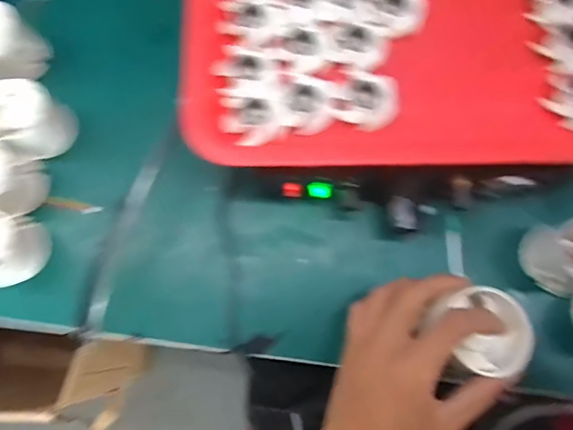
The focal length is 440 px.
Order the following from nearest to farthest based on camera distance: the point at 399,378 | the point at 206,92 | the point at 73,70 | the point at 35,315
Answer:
the point at 399,378
the point at 206,92
the point at 35,315
the point at 73,70

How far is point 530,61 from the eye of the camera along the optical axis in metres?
0.339

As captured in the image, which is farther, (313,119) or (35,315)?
(35,315)

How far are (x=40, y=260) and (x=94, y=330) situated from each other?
3.06 inches

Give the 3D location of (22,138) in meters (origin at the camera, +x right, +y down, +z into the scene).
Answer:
(-0.214, -0.063, 0.346)

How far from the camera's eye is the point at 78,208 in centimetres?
37.5

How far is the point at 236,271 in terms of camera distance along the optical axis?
37.3 cm

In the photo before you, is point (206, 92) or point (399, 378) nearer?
point (399, 378)

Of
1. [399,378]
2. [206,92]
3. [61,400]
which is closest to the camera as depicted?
[399,378]

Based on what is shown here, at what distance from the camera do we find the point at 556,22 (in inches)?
13.17

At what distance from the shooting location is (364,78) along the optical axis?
31.9cm

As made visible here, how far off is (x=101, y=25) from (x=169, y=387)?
0.836 meters

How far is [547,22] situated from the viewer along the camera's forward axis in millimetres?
337

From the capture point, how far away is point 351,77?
32.1cm

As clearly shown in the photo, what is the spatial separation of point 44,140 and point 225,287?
196mm

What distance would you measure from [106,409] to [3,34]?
25.04 inches

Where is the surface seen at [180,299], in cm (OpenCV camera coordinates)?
(-9.0, 7.0, 37.2)

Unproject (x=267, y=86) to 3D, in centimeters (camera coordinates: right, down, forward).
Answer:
(-1.5, -9.6, 31.8)

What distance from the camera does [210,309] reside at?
36.9 centimetres

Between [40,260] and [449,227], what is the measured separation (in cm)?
34.4

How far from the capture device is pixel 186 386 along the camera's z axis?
3.365 ft

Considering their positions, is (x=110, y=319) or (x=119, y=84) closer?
(x=110, y=319)

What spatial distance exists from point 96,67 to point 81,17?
0.186ft
